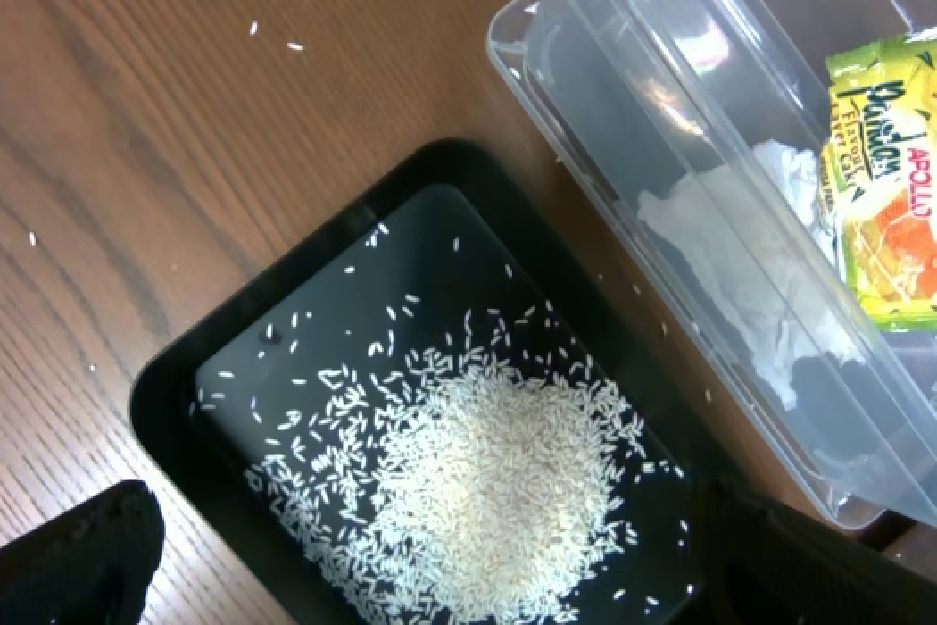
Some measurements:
Input: How far past the fingertips, in the pointing direction, is the snack wrapper? (in mm) Roughly is fine. Digits only.
Output: 187
Input: Left of the end effector or right of it, where's the snack wrapper?
Output: right
Input: how about the snack wrapper, up or down from the gripper axis in the gripper cam?
Output: up
